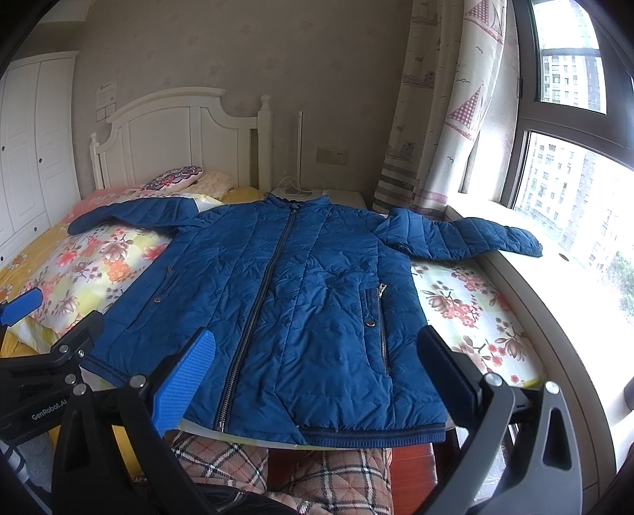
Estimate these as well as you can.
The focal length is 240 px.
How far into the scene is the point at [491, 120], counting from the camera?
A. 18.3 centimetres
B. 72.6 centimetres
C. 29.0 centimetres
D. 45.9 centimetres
B

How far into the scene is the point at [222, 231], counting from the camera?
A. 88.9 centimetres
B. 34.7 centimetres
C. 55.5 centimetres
C

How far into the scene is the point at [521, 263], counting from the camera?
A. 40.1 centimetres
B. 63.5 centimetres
A

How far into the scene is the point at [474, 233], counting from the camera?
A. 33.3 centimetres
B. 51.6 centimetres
B

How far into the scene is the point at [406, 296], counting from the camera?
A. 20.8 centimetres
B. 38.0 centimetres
B

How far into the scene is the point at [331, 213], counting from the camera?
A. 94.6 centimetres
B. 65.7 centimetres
B

